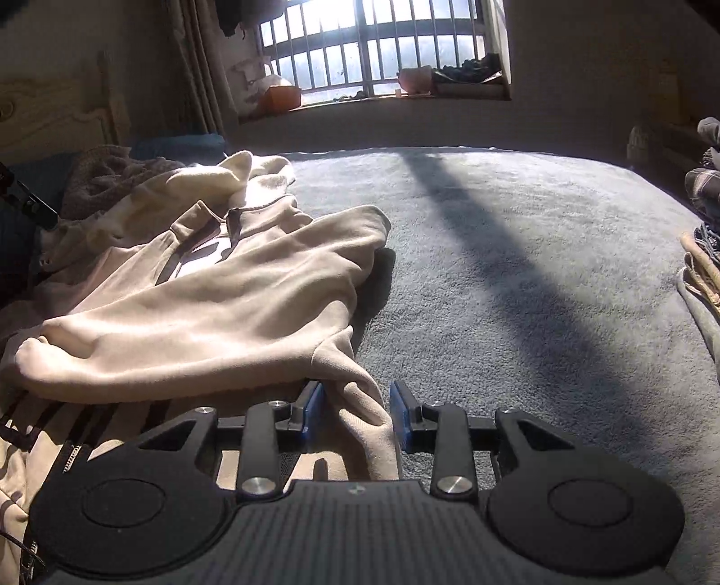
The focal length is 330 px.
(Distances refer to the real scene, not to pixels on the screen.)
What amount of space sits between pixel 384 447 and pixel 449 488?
0.287ft

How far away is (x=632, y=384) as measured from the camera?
0.545 ft

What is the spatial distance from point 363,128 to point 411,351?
1.52 meters

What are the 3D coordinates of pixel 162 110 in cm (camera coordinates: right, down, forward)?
(-104.2, -106.1, 134.0)

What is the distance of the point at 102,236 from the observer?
1.504ft

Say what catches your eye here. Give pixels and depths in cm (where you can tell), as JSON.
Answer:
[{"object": "barred window", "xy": [373, 49]}, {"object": "cream fabric", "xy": [364, 405], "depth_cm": 15.4}]

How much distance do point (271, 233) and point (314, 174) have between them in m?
0.36

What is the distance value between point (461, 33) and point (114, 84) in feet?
6.62

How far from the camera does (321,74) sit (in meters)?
1.95

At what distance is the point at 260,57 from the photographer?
189.9 centimetres

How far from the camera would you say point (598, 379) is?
0.582ft

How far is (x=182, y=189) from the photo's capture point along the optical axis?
54.1cm

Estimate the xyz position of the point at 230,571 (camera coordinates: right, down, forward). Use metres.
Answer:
(-0.019, 0.038, 0.035)

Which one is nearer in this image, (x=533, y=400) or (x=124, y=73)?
(x=533, y=400)

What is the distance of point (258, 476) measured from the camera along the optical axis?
60mm

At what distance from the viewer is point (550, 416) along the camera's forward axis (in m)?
0.17

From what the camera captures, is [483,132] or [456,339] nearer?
[456,339]

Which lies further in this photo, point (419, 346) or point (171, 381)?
point (419, 346)
